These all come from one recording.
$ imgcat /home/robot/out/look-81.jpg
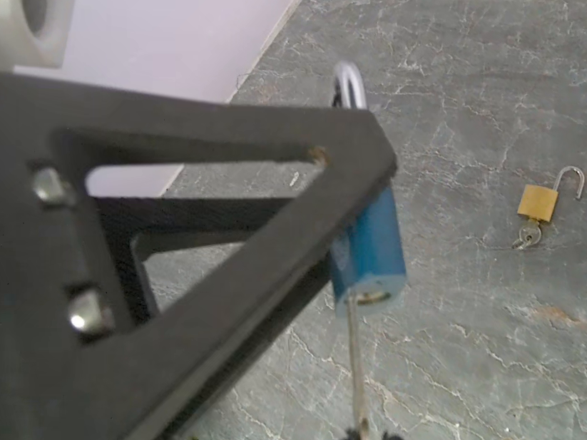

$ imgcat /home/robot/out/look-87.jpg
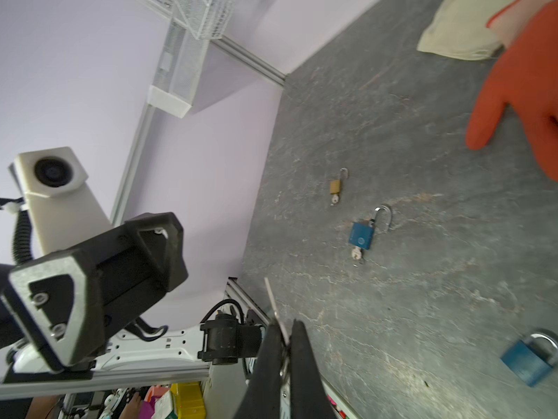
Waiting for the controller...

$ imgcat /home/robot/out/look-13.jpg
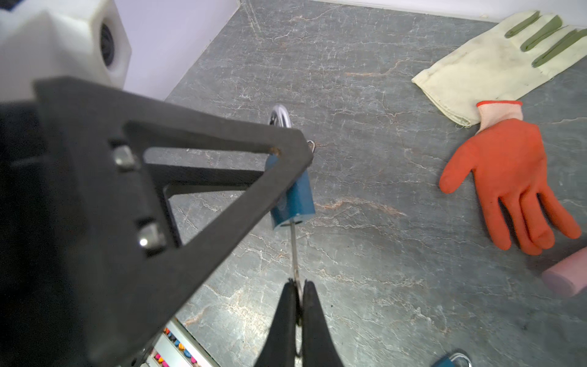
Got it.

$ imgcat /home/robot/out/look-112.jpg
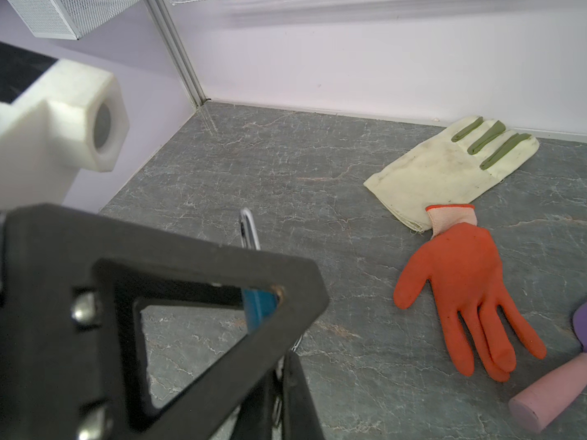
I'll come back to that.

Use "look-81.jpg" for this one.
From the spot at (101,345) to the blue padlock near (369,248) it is 2.1 in.
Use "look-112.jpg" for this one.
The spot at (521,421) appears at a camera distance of 10.6 in.
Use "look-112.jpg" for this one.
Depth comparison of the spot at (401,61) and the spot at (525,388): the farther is the spot at (401,61).
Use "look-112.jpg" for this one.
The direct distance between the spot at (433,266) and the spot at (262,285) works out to 13.7 in.
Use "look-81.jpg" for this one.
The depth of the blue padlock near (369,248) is 4.1 in.
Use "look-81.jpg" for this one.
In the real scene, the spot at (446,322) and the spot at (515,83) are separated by 8.2 in, point to point.
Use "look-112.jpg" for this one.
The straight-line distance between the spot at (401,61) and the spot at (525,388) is 19.3 in.
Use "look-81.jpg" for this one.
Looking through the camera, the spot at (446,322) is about 14.2 in away.
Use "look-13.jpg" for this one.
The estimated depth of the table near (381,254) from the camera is 11.5 in.
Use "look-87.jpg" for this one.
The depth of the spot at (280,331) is 3.4 in.
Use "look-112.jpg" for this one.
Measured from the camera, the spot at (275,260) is 3.3 in away.
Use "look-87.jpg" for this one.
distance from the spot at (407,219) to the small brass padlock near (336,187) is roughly 6.2 in
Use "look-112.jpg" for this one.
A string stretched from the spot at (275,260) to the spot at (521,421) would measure 12.6 in.
